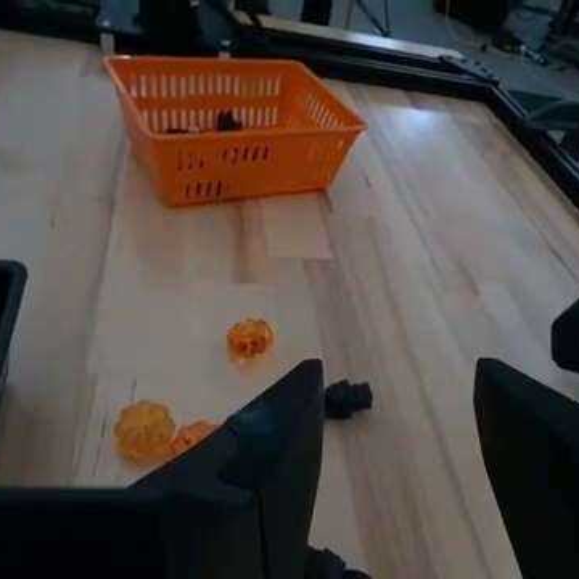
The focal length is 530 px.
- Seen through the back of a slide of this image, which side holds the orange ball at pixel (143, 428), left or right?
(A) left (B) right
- (B)
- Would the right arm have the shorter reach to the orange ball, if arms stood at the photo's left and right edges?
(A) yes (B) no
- (B)
